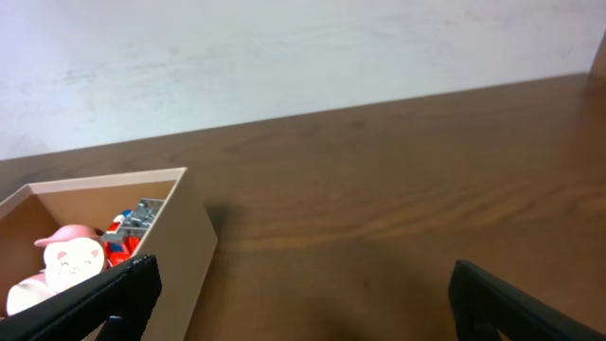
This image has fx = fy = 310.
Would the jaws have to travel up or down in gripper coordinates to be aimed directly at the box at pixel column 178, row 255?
down
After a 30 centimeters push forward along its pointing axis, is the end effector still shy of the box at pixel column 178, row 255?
no
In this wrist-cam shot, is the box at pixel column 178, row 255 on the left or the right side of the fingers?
left
